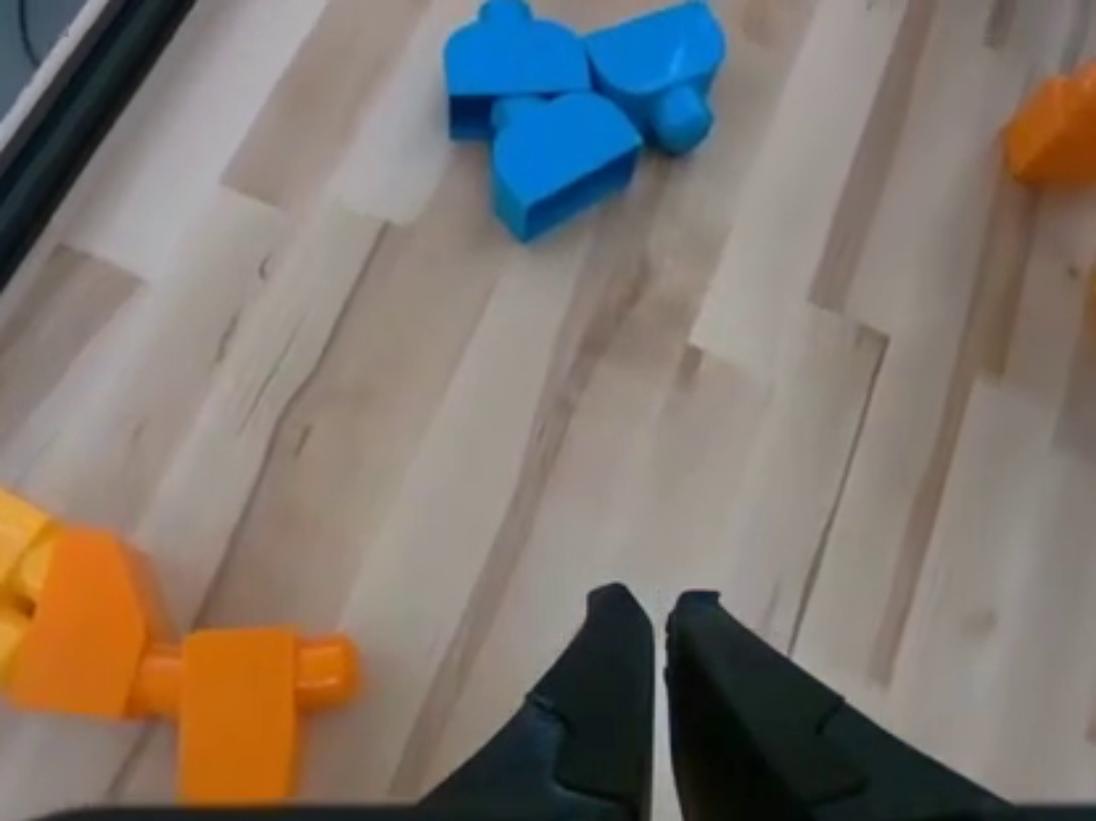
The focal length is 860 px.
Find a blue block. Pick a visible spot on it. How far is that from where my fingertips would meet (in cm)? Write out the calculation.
Where the fingertips would meet: at (662, 627), depth ≈ 11.0 cm
Blue block: at (656, 56), depth ≈ 38.3 cm
Forward = object depth - fingertip depth = 38.3 - 11.0 = 27.3 cm
Right of the fingertips ≈ 2.3 cm
Down from the fingertips ≈ -20.9 cm
Distance = √(forward² + right² + down²) = √(27.3² + 2.3² + (-20.9)²) = 34.5 cm
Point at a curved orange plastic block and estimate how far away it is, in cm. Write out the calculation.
Location: (96, 624)
Edge pixels: (71, 712), (127, 544)
Size in pixels = √((127 - 71)² + (712 - 544)²) = 177 px
Actual size ≈ 5.9 cm
Depth = focal length × actual size / size in pixels = 860 × 5.9 / 177 = 28.7 cm
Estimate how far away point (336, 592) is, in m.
0.339
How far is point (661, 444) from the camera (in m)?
0.370
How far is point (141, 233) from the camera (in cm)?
36.5
